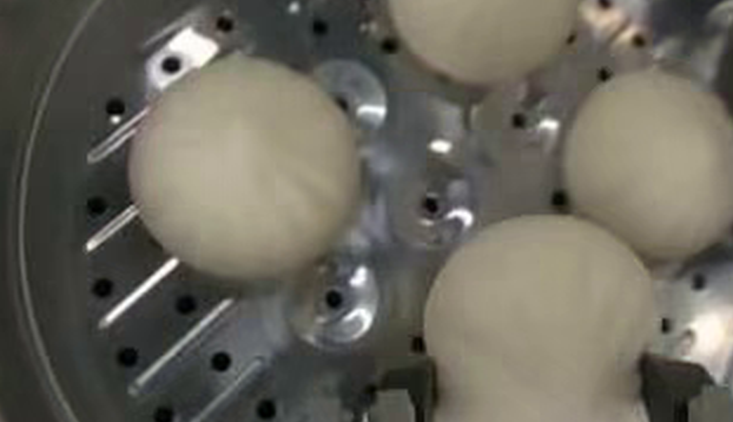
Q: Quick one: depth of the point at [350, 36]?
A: 314 millimeters.
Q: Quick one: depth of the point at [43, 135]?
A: 285 millimeters.
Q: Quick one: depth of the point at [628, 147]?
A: 266 millimeters.
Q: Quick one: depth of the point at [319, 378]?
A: 290 millimeters.
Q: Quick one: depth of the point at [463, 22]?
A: 275 millimeters.
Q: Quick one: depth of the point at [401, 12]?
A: 287 millimeters.
